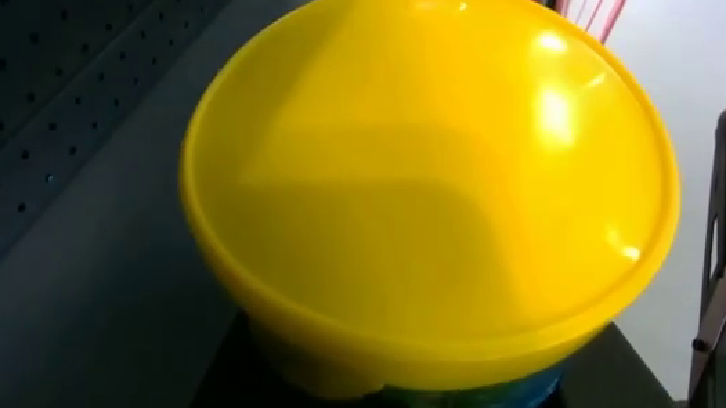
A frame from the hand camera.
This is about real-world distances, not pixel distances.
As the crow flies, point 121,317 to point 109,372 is 0.03 meters.
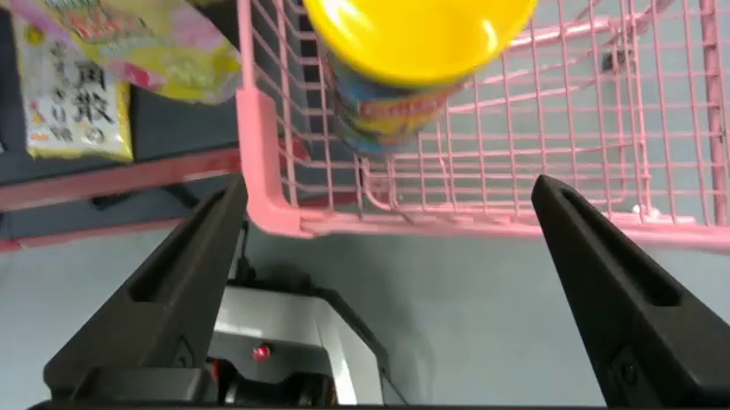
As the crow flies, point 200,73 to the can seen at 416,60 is 0.33 meters.
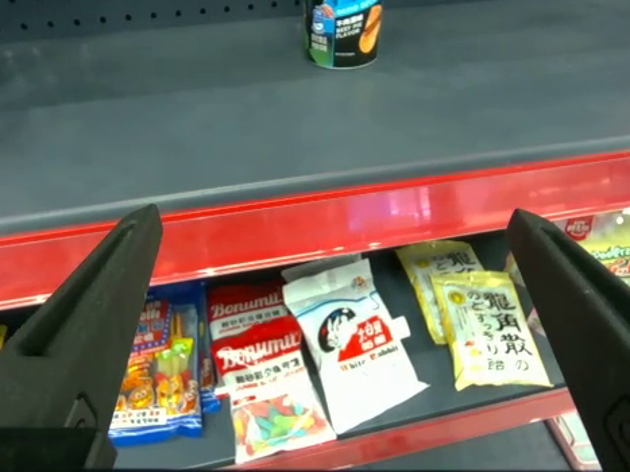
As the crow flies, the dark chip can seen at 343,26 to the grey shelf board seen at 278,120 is 0.11 meters.
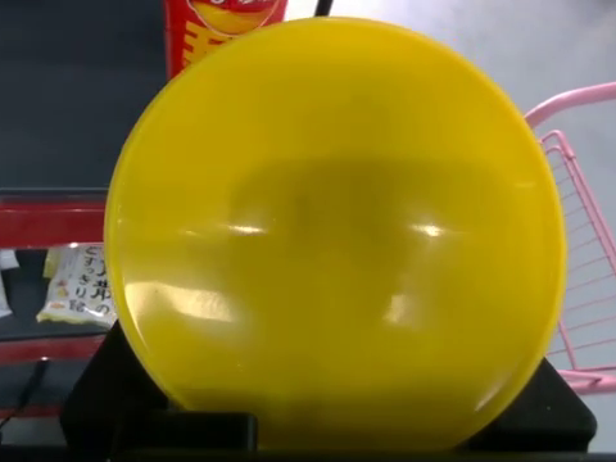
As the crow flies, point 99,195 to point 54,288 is 0.43 meters.
